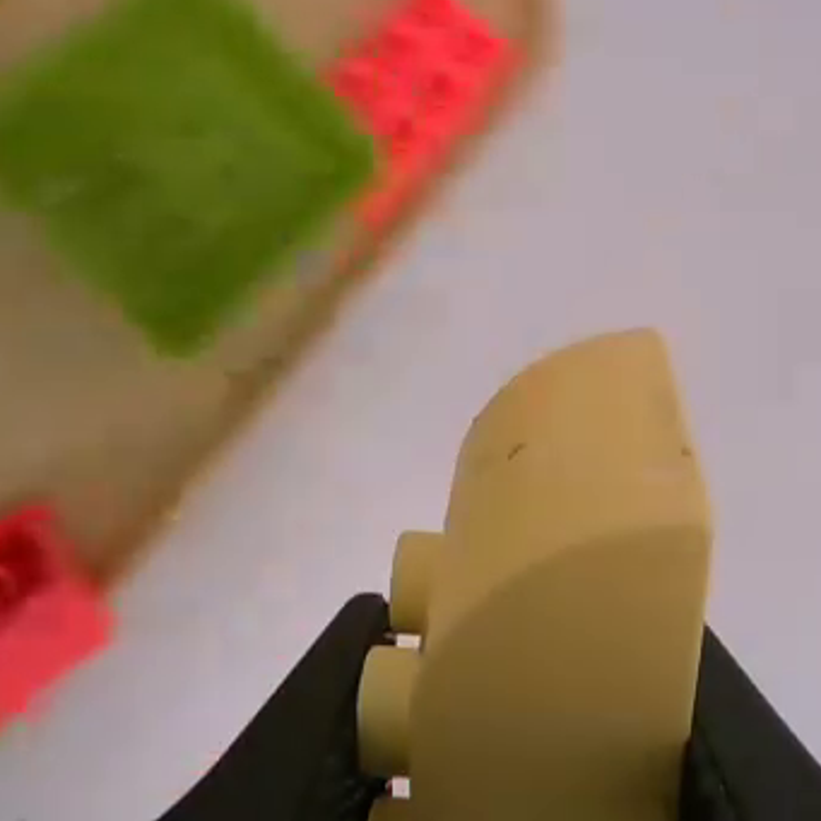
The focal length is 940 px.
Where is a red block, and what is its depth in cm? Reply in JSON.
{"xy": [3, 615], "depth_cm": 19.5}
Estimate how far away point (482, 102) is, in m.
0.25
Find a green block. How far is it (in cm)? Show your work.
Location: (169, 143)
Edge pixels: (65, 37), (280, 262)
Apparent span = √((280 - 65)² + (262 - 37)²) = 311 px
Physical span ≈ 6.1 cm
Distance from the camera = focal length × physical span / apparent span = 940 × 6.1 / 311 = 18.4 cm
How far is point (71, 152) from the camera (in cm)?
18.8
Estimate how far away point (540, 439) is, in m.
0.07
